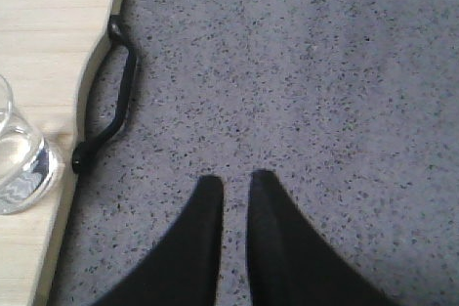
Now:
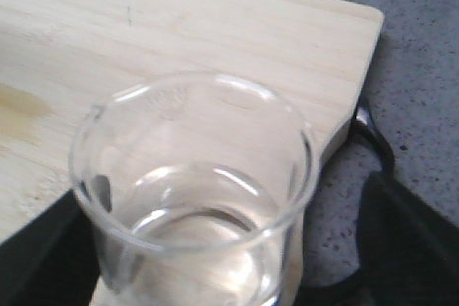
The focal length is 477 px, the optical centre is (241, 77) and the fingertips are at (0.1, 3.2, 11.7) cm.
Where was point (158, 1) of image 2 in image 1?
out of view
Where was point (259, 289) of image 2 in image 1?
[31, 150]
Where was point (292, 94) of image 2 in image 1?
[63, 31]
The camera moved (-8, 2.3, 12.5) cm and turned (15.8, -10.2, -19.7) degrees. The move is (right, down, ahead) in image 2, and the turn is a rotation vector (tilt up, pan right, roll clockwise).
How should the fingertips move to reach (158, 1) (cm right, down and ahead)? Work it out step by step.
In image 1: out of view, so can't triangulate
Depth ≈ 26.9 cm
Right of the camera = (x − centre x) × depth ÷ focal length = (158 − 241) × 26.9 ÷ 477 = -4.7 cm
Down from the camera = (y − centre y) × depth ÷ focal length = (1 − 77) × 26.9 ÷ 477 = -4.3 cm
From the fingertips = (right, down, depth) − fingertips = (-4.7, -4.3, 26.9) − (0.1, 3.2, 11.7) = (-4.8, -7.5, 15.2) cm
Between the fingers? no
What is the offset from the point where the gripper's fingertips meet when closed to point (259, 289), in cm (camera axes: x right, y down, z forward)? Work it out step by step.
In image 1: (31, 150)
Lens distortion: small
Corrected for the turn = (31, 150) rotated by (-15.8, 10.2, 19.7) degrees = (81, 219)
Shift in x = 81 − 259 = -178 px
Pixels from centre = 81 − 241 = -160 px
Depth = (focal length × move right − pixels from centre × move ahead) ÷ shift = (477 × (-8) − (-160) × 12.5) ÷ (-178) = (-3816 − (-2000)) ÷ (-178) = -1816 ÷ (-178) = 10.2 cm
Right of the camera = (x − centre x) × depth ÷ focal length = (259 − 241) × 10.2 ÷ 477 = 0.4 cm
Down from the camera = (y − centre y) × depth ÷ focal length = (289 − 77) × 10.2 ÷ 477 = 4.5 cm
From the fingertips = (right, down, depth) − fingertips = (0.4, 4.5, 10.2) − (0.1, 3.2, 11.7) = (0.3, 1.3, -1.5) cm
Between the fingers? yes
